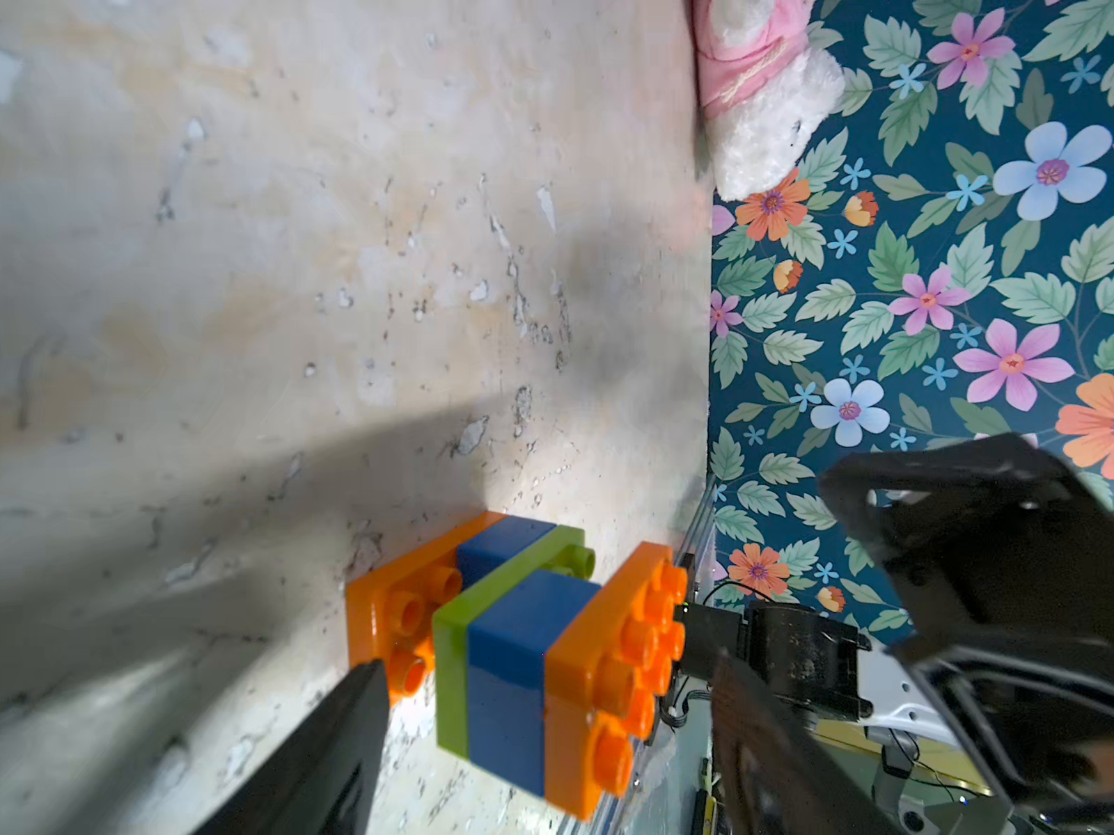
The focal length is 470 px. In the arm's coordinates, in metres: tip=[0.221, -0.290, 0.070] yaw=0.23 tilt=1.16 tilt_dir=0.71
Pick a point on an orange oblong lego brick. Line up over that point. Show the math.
Orange oblong lego brick: at (624, 624)
Where the gripper would land: (556, 684)
Gap right in the picture ≈ 0.018 m
Gap up in the picture ≈ 0.006 m
Picture right, in the arm's axes = (cos(yaw), sin(yaw)) = (cos(0.23), sin(0.23)) = (0.974, 0.228)
Picture up, in the arm's axes = (-sin(yaw), cos(yaw)) = (-0.228, 0.974)
Move = gap right · picture right + gap up · picture up = 0.018 · (0.974, 0.228) + 0.006 · (-0.228, 0.974) = (0.016, 0.010) m
New position = tip + move = (0.221, -0.290) + (0.016, 0.010) = (0.237, -0.280) m
Length of the move = √(0.016² + 0.010²) = 0.019 m
Lined up to begin with (within 0.02 m)? 0.019 < 0.02, so yes
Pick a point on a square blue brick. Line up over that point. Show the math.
Square blue brick: at (517, 630)
Where the gripper would land: (556, 684)
Gap right in the picture ≈ 0.001 m
Gap up in the picture ≈ 0.008 m
Picture right, in the arm's axes = (cos(yaw), sin(yaw)) = (cos(0.23), sin(0.23)) = (0.974, 0.228)
Picture up, in the arm's axes = (-sin(yaw), cos(yaw)) = (-0.228, 0.974)
Move = gap right · picture right + gap up · picture up = 0.001 · (0.974, 0.228) + 0.008 · (-0.228, 0.974) = (-0.001, 0.008) m
New position = tip + move = (0.221, -0.290) + (-0.001, 0.008) = (0.220, -0.282) m
Length of the move = √((-0.001)² + 0.008²) = 0.008 m
Lined up to begin with (within 0.02 m)? 0.008 < 0.02, so yes
